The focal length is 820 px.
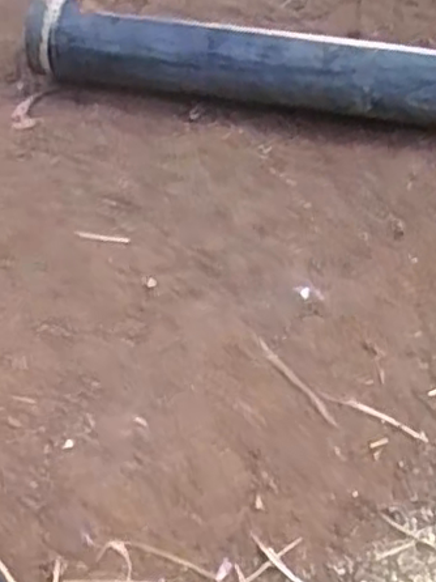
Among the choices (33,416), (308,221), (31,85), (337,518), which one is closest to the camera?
(337,518)

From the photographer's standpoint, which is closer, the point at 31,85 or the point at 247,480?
the point at 247,480

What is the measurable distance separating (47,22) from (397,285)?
402mm

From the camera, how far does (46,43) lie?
2.545 ft

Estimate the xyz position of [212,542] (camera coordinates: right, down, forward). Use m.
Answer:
(-0.004, 0.189, 0.615)

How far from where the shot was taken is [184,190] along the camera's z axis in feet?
2.54

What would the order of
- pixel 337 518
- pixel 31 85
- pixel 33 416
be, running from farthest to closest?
1. pixel 31 85
2. pixel 33 416
3. pixel 337 518

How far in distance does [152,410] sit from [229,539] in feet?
0.41

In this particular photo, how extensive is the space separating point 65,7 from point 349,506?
0.52m

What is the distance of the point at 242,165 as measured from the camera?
0.78 metres

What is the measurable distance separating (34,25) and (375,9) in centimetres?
36.4

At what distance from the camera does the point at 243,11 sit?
89.3 centimetres

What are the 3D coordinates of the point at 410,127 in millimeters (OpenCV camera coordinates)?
(180, -152, 766)

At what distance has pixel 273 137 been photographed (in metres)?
0.79

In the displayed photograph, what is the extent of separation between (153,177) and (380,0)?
338 mm

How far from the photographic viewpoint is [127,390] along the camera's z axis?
68.3 centimetres

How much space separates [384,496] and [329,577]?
0.08 metres

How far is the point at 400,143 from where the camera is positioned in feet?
2.52

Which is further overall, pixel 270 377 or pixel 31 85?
pixel 31 85

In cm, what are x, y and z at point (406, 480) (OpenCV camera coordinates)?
(14.7, 14.7, 63.1)

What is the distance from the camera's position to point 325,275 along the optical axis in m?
0.72

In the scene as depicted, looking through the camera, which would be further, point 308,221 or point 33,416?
point 308,221

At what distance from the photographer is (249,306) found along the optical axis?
0.71 meters
